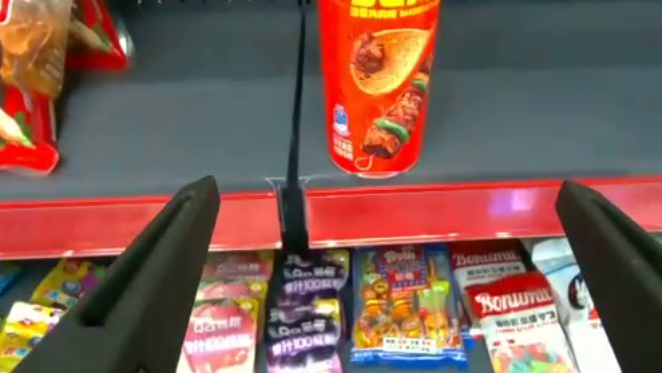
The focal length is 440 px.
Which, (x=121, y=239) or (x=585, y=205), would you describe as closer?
(x=585, y=205)

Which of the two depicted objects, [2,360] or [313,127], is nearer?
[313,127]

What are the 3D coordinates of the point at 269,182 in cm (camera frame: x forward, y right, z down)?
(28.9, -3.9, -0.2)

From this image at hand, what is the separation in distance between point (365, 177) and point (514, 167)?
9.8cm

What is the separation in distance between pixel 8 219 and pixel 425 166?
272 mm

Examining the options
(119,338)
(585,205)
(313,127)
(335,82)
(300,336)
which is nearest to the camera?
(119,338)

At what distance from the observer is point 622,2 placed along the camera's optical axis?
49.0 centimetres

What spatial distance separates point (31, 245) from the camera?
0.985 ft

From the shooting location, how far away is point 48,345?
0.073m

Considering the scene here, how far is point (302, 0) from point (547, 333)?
537 millimetres

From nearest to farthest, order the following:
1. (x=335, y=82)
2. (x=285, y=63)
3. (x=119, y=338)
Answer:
(x=119, y=338)
(x=335, y=82)
(x=285, y=63)

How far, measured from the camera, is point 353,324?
24.06 inches

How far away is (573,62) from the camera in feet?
1.284

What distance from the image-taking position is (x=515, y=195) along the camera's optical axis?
27.8 cm

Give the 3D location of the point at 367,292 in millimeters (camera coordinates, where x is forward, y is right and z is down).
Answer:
(642, 54, 157)

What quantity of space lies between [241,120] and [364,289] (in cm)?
38.4

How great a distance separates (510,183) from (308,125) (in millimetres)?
150

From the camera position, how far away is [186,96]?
1.223ft

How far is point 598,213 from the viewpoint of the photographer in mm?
104

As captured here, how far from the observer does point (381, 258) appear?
2.229ft

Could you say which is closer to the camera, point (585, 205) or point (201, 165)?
point (585, 205)

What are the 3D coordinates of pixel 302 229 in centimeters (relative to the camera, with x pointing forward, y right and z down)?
(29.1, -1.8, 2.8)

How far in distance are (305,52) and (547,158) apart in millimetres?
239
